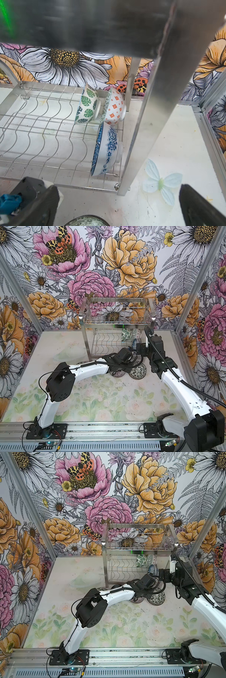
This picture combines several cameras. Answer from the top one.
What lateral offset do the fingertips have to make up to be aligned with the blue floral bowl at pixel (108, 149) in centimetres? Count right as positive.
-1.9
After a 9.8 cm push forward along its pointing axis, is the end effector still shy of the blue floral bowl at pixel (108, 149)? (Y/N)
Y
